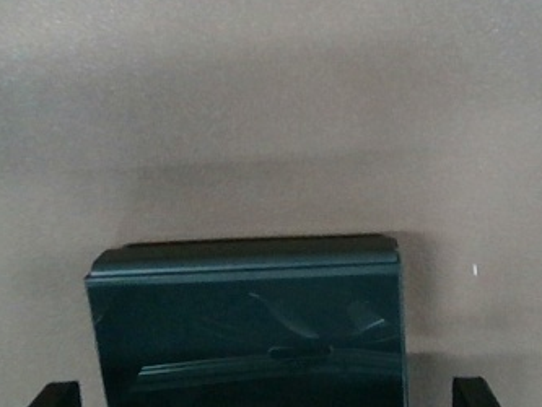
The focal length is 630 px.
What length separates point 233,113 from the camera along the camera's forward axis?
0.474 feet

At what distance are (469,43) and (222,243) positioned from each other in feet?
0.238

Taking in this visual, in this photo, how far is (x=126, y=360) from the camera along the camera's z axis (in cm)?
14.7

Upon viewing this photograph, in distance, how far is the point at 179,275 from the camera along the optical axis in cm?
14.2

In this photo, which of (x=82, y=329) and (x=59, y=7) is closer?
(x=59, y=7)

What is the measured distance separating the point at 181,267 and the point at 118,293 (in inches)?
0.60

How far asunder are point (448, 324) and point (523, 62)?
65 mm

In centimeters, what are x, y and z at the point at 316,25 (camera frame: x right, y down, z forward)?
(1.0, -3.9, 13.6)

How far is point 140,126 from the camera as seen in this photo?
5.83 inches

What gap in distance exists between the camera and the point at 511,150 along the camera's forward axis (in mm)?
138

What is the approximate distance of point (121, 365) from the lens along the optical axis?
0.485 feet

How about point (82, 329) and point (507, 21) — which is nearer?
point (507, 21)

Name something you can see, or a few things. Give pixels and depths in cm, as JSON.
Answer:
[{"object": "black phone", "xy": [251, 394], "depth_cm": 14.7}]

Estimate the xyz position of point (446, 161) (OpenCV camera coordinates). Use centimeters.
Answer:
(4.0, -1.0, 14.1)

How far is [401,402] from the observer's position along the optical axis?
14.3cm

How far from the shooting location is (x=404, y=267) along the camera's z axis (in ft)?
0.493

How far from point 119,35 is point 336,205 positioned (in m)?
0.063
